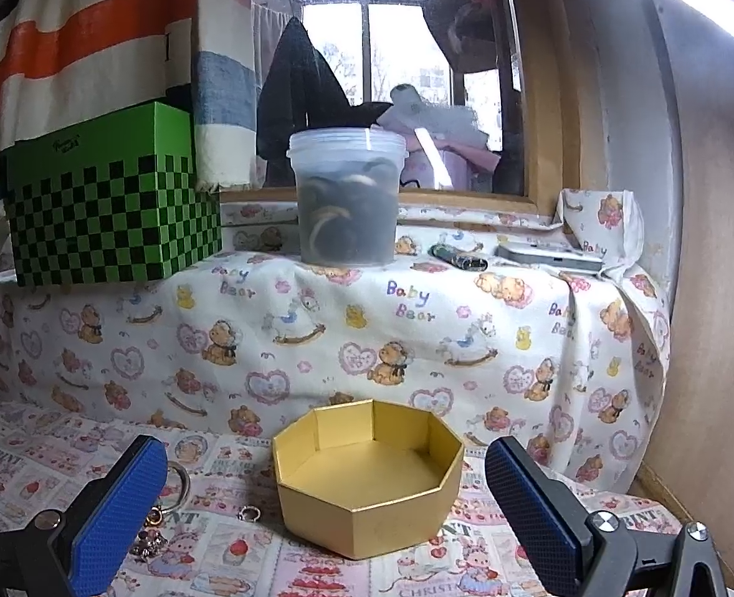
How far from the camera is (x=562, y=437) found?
0.274 m

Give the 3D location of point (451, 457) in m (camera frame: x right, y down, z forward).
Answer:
(0.059, 0.105, 0.237)

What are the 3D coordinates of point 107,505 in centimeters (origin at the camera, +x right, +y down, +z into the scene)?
(-5.7, 4.5, 6.1)

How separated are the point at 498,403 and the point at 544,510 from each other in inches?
9.21

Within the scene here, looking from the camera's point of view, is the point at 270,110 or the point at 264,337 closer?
the point at 264,337

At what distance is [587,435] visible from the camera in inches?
11.88

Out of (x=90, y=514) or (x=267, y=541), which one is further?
(x=267, y=541)

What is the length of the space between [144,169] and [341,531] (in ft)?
0.856

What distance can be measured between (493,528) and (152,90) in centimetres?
48.9

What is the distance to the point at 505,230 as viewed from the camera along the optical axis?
37.4 cm

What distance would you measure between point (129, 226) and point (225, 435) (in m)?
0.186

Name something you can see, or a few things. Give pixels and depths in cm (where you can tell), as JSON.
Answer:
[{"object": "empty gold octagonal box", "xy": [369, 499]}, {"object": "single small ring", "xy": [251, 512]}, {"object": "lidded plastic tub", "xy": [345, 197], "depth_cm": 27.2}]

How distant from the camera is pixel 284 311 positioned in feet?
0.898

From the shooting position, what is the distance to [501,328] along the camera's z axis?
0.271m

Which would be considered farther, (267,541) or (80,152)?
(80,152)

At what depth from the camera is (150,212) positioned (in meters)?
0.231

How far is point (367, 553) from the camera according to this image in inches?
6.94

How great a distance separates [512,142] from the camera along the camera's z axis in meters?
0.443
